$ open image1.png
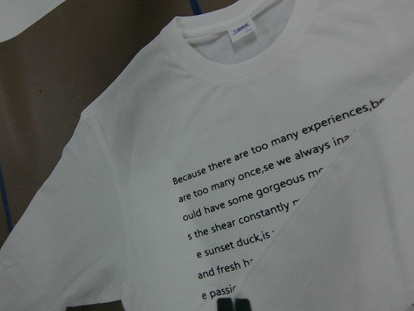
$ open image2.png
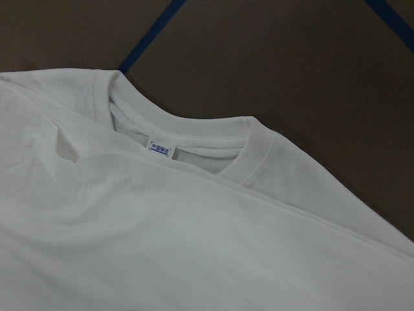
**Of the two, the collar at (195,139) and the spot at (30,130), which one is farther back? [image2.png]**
spot at (30,130)

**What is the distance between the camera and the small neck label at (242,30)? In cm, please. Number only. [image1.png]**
35.2

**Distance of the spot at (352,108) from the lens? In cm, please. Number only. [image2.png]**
24.4

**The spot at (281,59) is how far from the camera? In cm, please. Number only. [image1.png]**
33.2

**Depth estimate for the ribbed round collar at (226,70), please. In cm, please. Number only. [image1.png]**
35.5

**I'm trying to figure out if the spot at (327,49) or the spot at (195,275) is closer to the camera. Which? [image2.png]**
spot at (327,49)

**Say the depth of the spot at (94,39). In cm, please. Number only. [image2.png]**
30.3

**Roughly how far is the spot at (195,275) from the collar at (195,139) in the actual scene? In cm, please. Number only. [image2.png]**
13.6

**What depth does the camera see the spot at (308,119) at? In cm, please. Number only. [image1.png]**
31.5

